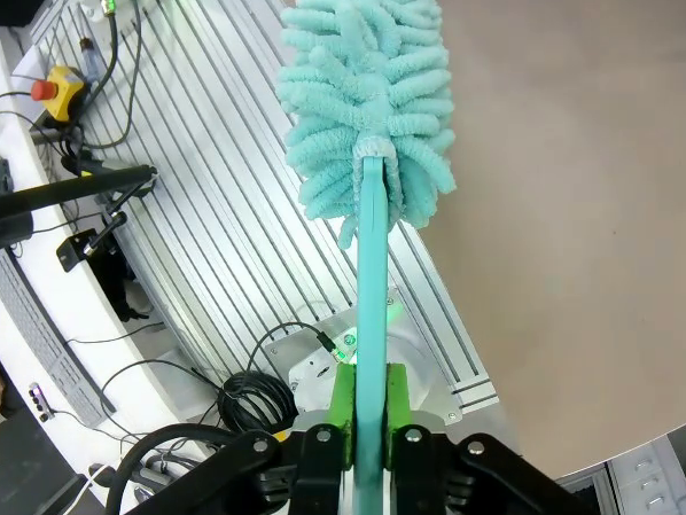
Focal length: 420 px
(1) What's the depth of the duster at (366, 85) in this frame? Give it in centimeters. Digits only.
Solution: 12.8
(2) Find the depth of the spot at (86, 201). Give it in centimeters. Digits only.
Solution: 65.3
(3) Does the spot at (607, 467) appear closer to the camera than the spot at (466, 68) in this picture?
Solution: No.
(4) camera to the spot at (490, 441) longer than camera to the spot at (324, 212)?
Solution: No.
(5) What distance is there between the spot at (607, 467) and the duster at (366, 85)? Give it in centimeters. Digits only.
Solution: 169.7
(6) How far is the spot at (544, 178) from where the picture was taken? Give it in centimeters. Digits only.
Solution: 34.4
